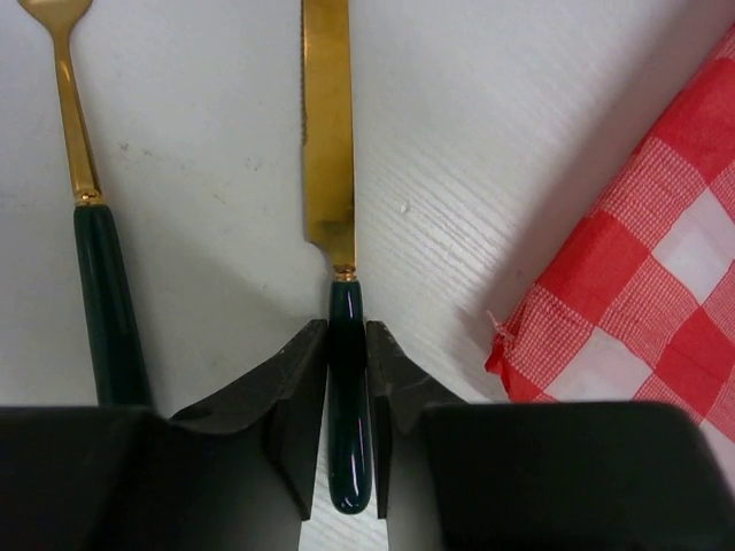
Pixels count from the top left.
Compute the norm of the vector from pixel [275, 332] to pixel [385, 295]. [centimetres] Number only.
3.9
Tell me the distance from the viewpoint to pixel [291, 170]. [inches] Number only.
5.7
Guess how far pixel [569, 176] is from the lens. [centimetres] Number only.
16.1
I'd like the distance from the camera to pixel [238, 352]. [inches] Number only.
5.9
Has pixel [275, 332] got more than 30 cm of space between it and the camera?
No
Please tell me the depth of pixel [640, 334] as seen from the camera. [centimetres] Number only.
14.7
